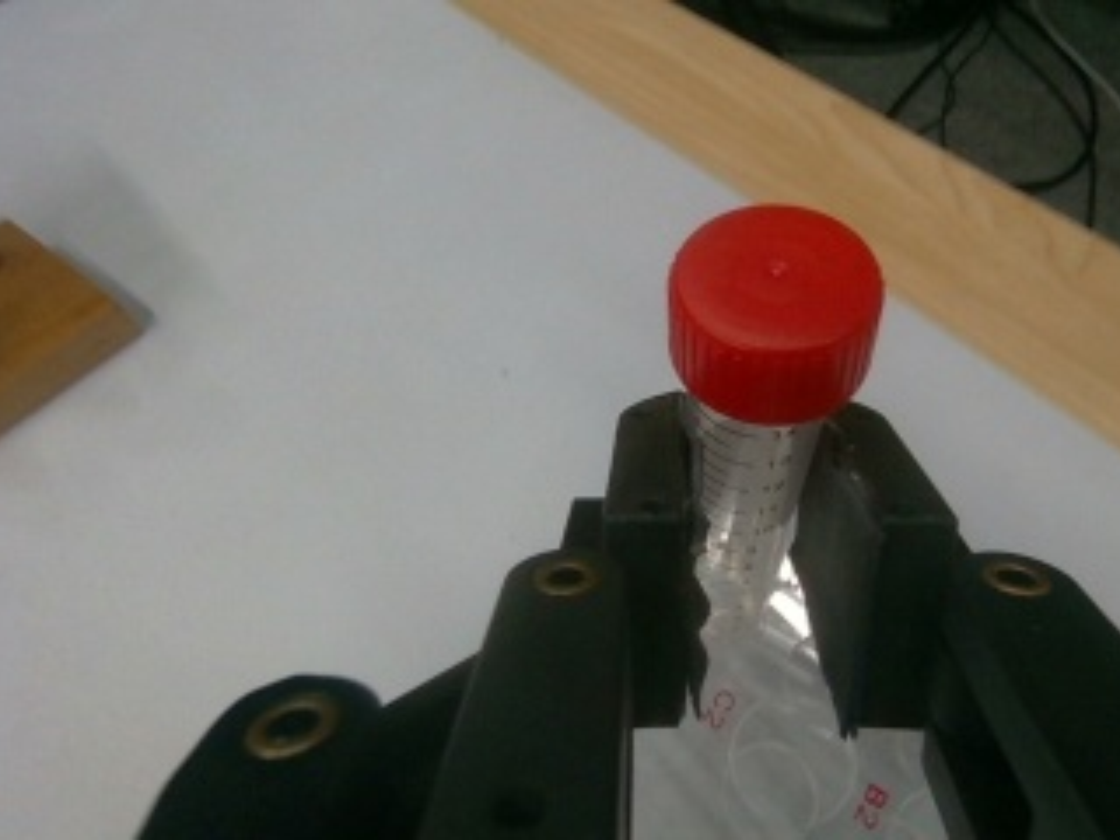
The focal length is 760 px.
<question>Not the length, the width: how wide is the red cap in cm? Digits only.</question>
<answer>1.8</answer>
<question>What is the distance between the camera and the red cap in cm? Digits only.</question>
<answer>6.8</answer>
